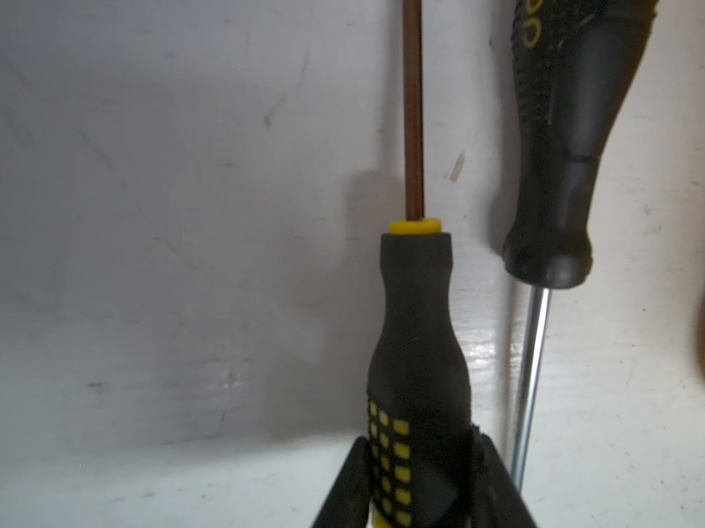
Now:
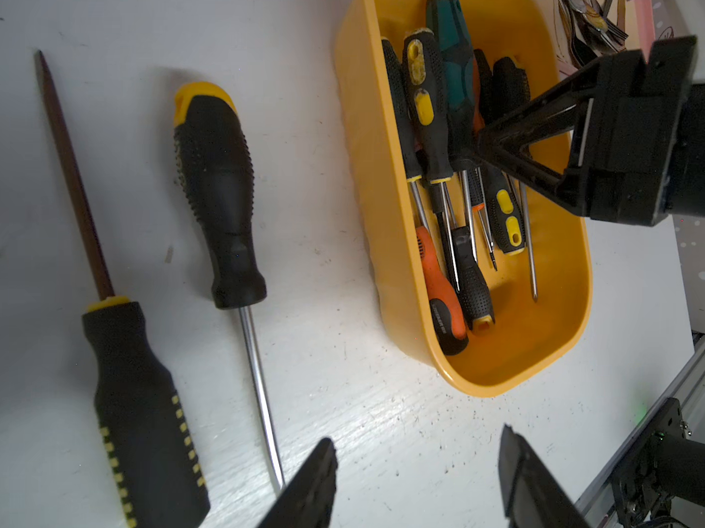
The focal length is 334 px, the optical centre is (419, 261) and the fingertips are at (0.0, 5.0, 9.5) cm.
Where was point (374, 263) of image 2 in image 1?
out of view
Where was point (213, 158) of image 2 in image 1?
out of view
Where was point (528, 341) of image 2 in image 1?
out of view
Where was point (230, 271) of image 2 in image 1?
[551, 226]
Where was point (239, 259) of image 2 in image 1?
[570, 208]
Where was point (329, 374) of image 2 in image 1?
[600, 398]
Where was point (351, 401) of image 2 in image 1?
[614, 442]
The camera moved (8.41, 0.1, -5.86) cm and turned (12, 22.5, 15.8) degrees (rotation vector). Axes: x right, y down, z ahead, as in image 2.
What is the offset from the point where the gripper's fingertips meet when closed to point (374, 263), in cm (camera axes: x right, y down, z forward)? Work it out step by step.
In image 1: out of view, so can't triangulate
Estimated depth ≈ 20.7 cm
Right of the camera = (x - centre x) · depth / focal length = (374 - 419) · 20.7 / 334 = -2.8 cm
Down from the camera = (y - centre y) · depth / focal length = (263 - 261) · 20.7 / 334 = 0.1 cm
From the fingertips = (right, down, depth) - fingertips = (-2.8, 0.1, 20.7) - (0.0, 5.0, 9.5) = (-2.8, -4.9, 11.2) cm
Between the fingers? no
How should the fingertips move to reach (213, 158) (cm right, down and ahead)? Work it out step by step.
In image 1: out of view, so can't triangulate
Estimated depth ≈ 14.4 cm
Right of the camera ≈ -8.9 cm
Down from the camera ≈ -4.2 cm
From the fingertips = (right, down, depth) - fingertips = (-8.9, -4.2, 14.4) - (0.0, 5.0, 9.5) = (-8.9, -9.2, 4.9) cm
Between the fingers? no
